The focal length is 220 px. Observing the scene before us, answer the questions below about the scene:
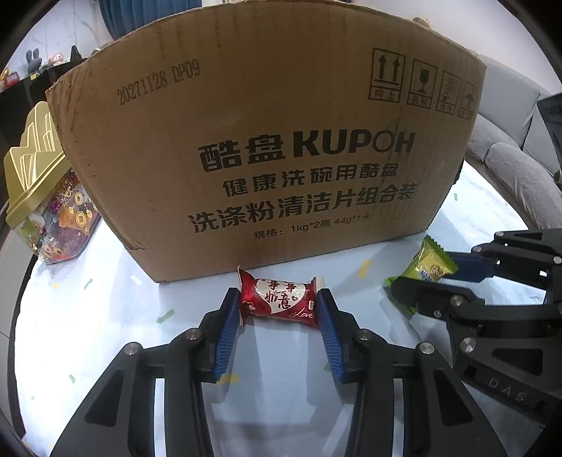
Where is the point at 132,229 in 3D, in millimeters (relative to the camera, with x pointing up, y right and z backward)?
(5, -79, -98)

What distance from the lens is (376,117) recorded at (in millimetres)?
76

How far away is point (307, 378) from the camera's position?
101 mm

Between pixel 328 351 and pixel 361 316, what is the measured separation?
46 mm

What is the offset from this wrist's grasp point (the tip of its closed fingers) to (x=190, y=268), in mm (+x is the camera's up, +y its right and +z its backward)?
(15, -58, -3)

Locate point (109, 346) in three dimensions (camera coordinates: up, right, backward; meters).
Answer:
(-0.081, -0.127, -0.110)

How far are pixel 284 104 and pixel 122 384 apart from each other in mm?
112

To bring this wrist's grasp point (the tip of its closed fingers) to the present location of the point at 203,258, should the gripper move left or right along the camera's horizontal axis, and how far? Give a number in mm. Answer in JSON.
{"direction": "left", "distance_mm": 47}

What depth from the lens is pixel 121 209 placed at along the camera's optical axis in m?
0.087

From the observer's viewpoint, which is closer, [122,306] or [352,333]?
[352,333]

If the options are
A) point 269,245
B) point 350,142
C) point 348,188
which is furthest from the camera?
point 269,245

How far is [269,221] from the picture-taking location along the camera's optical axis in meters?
0.115

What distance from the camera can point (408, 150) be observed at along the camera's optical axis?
91mm

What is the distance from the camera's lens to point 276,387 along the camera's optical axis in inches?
3.89

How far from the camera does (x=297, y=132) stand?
7.8cm

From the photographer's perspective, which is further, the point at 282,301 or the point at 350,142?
the point at 282,301

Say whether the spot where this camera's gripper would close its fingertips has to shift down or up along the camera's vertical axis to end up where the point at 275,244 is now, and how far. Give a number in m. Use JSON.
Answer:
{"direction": "up", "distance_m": 0.031}

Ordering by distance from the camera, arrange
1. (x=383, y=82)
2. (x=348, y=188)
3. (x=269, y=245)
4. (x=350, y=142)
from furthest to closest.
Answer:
(x=269, y=245) → (x=348, y=188) → (x=350, y=142) → (x=383, y=82)

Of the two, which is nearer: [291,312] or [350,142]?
[350,142]

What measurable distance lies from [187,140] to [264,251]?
0.267ft

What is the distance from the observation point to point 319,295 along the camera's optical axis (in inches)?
4.39

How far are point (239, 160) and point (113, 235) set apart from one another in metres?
0.194

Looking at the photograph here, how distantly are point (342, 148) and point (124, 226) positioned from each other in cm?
11.6

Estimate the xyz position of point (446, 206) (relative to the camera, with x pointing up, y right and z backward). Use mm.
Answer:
(35, 181, -180)

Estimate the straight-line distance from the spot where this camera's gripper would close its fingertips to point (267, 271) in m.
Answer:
0.021

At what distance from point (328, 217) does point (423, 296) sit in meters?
0.070

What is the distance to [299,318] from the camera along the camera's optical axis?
0.373 feet
